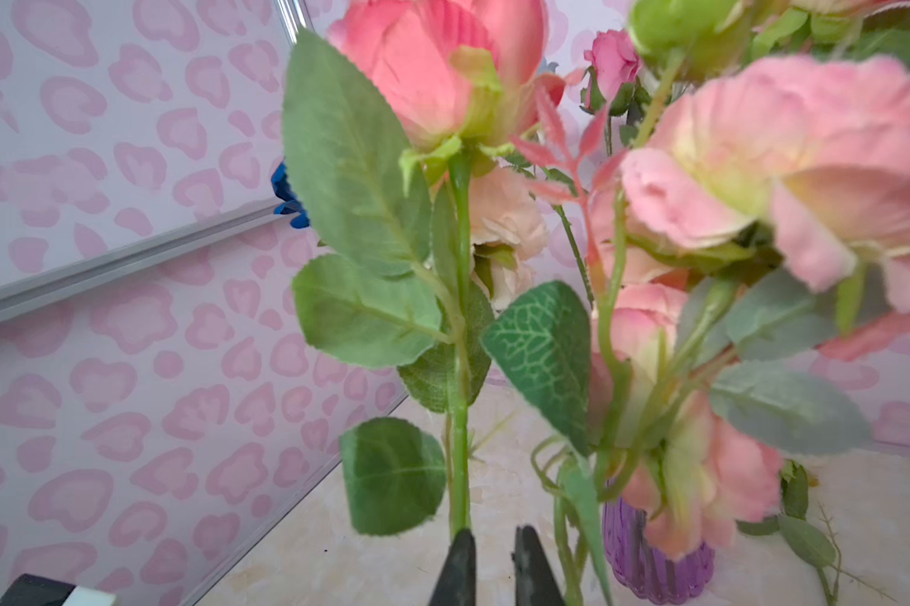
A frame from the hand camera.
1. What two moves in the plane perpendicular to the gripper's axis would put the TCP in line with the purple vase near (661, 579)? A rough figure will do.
16cm to the right / 28cm down
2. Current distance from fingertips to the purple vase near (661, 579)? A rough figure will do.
about 36cm
